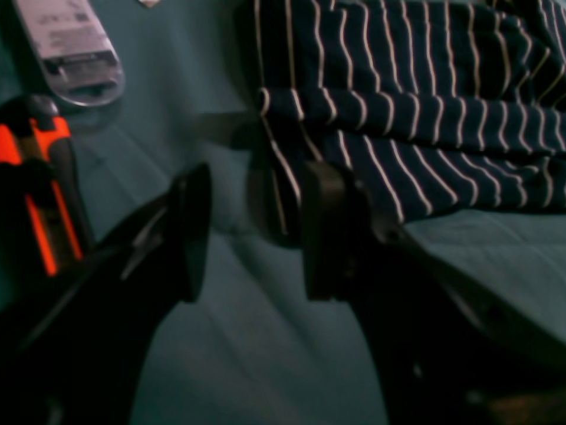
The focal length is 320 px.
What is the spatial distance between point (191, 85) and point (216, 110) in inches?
1.12

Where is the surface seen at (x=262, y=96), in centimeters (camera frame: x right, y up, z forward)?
(-1.6, 8.7, 24.1)

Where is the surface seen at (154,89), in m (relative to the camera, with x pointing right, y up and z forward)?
(-0.097, 0.093, 0.238)

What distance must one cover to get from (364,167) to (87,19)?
230 mm

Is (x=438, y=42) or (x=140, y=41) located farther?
(x=438, y=42)

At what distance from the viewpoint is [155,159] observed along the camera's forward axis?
0.720ft

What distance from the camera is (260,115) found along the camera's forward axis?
245 millimetres

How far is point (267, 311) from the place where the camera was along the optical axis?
206 millimetres

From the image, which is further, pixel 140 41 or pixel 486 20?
pixel 486 20

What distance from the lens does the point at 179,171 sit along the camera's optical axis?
8.62 inches

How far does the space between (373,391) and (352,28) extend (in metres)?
0.298

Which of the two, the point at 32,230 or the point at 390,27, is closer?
the point at 32,230

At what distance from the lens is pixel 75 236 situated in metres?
0.176

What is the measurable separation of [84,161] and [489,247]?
32.5 cm

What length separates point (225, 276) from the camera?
0.206m

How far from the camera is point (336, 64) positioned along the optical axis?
27.2 cm

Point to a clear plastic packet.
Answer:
(69, 50)

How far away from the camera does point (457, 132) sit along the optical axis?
0.290 meters
